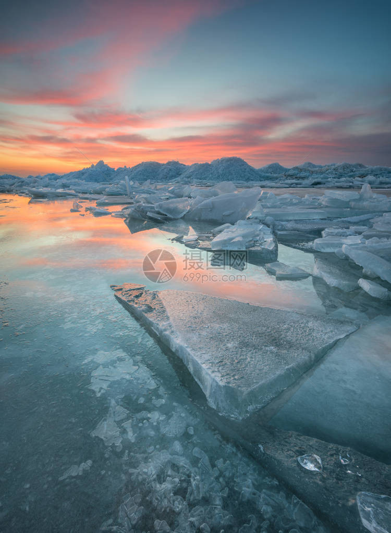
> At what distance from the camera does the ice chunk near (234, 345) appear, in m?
1.58
